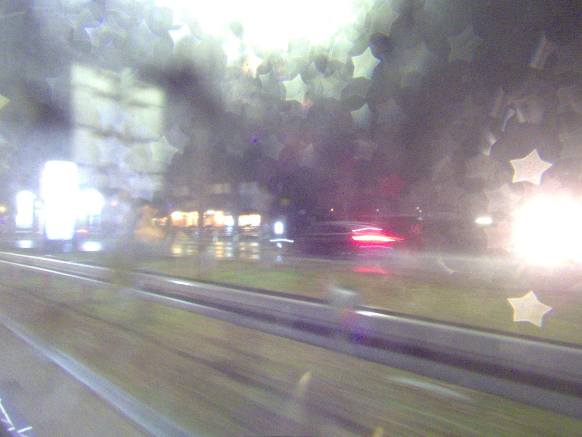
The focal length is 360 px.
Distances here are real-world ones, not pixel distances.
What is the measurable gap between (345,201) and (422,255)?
1848 cm

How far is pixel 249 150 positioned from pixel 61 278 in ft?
28.6

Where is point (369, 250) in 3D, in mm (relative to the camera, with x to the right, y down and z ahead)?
(2813, 1120, 13111)

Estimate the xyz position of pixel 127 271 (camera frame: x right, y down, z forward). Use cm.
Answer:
(-445, 141, 976)

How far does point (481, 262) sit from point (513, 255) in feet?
14.5

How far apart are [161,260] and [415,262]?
27.7 ft

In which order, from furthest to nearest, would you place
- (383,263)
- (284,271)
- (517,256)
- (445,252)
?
(445,252)
(517,256)
(383,263)
(284,271)

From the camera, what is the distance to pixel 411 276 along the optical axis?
8.30 m

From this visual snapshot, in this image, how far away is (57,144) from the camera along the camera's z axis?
16.0 m

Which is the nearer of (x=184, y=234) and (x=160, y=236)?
(x=160, y=236)

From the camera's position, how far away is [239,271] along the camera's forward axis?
932 cm

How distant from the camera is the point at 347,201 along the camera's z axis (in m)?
32.0

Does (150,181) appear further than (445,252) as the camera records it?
No

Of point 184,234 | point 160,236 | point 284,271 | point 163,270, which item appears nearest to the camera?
point 284,271

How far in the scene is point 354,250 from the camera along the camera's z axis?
13476mm

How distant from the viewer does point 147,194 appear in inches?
1684

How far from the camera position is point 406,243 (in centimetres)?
1246

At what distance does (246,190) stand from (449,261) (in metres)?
27.8

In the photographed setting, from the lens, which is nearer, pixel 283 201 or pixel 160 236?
pixel 160 236

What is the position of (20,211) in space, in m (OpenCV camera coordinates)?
(-41.27, -1.02, 54.49)

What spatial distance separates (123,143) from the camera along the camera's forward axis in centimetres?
982

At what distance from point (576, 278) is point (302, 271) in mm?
6733

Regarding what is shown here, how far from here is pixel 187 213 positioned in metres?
48.5
